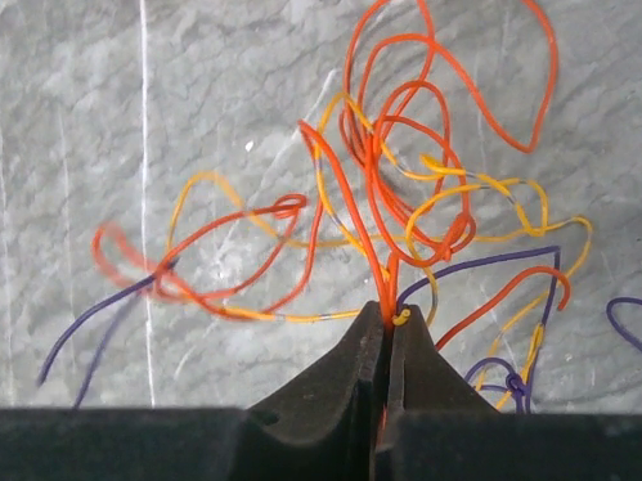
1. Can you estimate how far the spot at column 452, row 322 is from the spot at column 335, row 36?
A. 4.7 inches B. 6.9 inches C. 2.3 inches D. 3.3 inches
A. 4.7 inches
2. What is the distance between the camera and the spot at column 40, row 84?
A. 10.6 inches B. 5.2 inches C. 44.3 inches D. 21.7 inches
A. 10.6 inches
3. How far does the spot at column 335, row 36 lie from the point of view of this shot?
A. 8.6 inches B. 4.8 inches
A. 8.6 inches
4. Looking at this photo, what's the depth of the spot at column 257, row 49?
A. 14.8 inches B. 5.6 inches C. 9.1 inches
C. 9.1 inches
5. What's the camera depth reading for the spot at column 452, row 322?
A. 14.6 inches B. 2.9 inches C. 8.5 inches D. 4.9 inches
C. 8.5 inches
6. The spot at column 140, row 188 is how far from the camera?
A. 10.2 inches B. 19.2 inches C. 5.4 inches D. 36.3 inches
A. 10.2 inches
